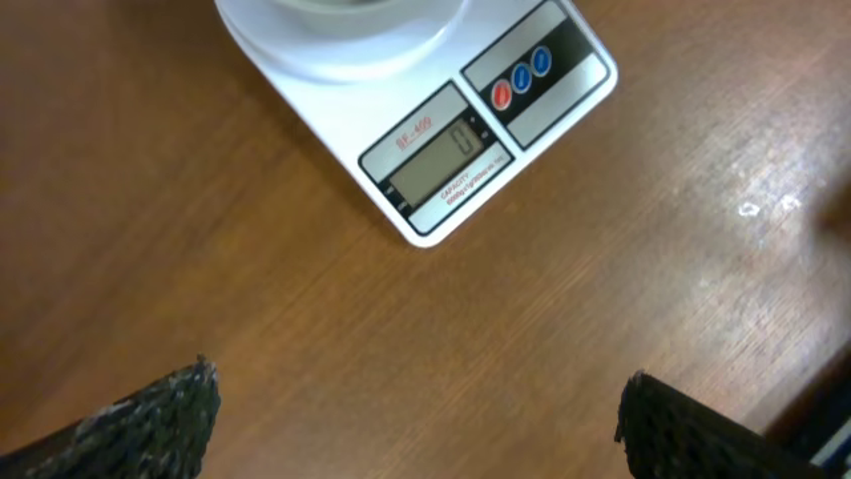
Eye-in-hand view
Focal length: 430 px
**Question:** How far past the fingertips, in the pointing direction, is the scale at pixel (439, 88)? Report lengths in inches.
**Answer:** I'd say 6.8 in.

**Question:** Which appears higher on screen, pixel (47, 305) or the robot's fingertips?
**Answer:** Pixel (47, 305) is higher in the photo.

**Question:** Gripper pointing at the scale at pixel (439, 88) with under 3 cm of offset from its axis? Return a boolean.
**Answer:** False

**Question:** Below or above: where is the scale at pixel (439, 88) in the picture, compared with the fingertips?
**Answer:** In the picture, the scale at pixel (439, 88) is above the fingertips.

